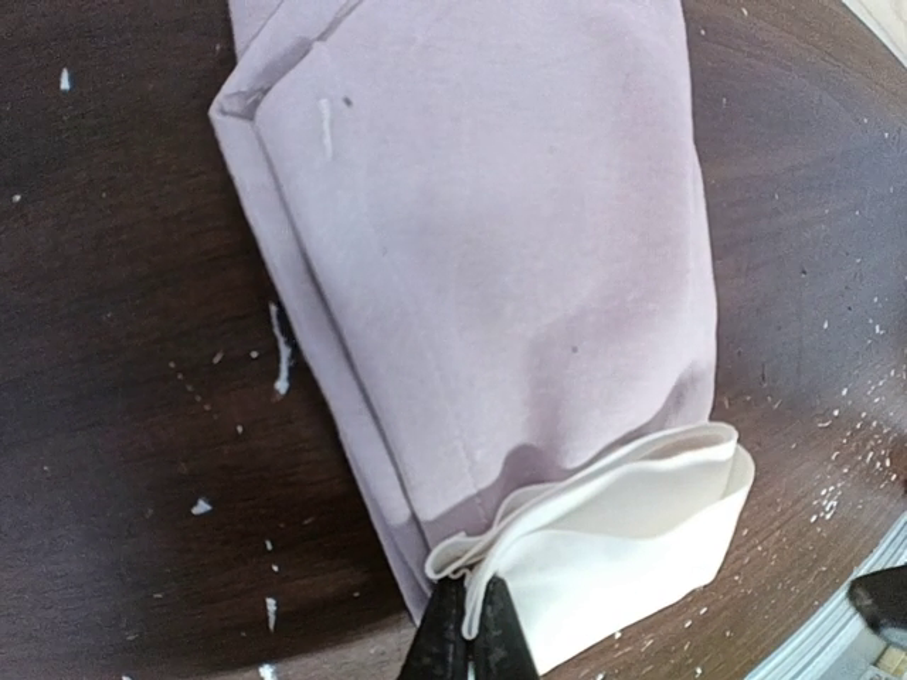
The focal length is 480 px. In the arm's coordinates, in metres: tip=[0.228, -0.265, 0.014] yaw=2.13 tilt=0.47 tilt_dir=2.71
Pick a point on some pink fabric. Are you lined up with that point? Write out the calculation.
Pink fabric: at (468, 177)
Spot straight below the gripper: (457, 576)
Error right in the image: about 0.000 m
Error up in the image: about 0.084 m
Image right, in the arm's axes = (cos(yaw), sin(yaw)) = (cos(2.13), sin(2.13)) = (-0.531, 0.848)
Image up, in the arm's axes = (-sin(yaw), cos(yaw)) = (-0.848, -0.531)
Move = error right * image right + error up * image up = 0.000 * (-0.531, 0.848) + 0.084 * (-0.848, -0.531) = (-0.071, -0.045) m
Target = tip + move = (0.228, -0.265) + (-0.071, -0.045) = (0.157, -0.310) m
Length of the move = sqrt((-0.071)^2 + (-0.045)^2) = 0.084 m
Lined up (within 0.02 m)? 0.084 >= 0.02, so no
